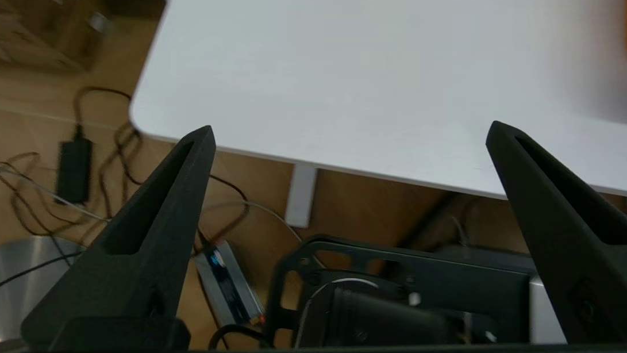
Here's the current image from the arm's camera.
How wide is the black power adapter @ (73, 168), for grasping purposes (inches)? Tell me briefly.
To fit around the black power adapter @ (73, 168), the fingers should spread 3.2 in.
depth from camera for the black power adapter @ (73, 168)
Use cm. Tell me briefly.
The range from the camera to the black power adapter @ (73, 168) is 91.9 cm.
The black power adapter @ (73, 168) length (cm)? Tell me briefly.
Tip to tip, the black power adapter @ (73, 168) measures about 19.5 cm.
